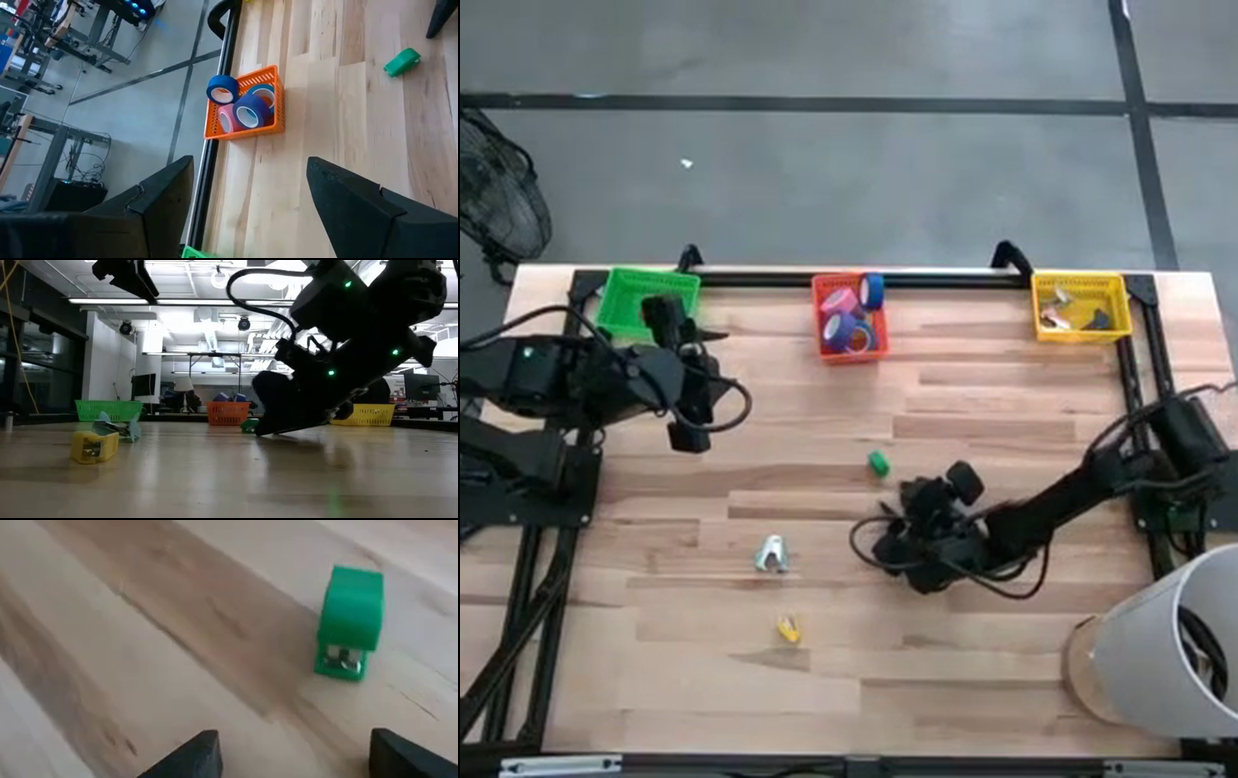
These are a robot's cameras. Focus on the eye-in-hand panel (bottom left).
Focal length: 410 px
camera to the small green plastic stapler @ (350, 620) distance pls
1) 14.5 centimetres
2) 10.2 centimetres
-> 2) 10.2 centimetres
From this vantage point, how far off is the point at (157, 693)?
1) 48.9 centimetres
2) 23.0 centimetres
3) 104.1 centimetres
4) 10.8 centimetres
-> 4) 10.8 centimetres
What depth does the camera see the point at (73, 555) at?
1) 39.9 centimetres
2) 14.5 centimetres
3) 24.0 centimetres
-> 2) 14.5 centimetres
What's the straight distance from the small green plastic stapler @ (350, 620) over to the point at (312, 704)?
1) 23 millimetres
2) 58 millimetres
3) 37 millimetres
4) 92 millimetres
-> 1) 23 millimetres
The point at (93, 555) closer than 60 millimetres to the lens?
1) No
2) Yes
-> 1) No
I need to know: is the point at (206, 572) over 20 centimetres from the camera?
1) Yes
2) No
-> 2) No
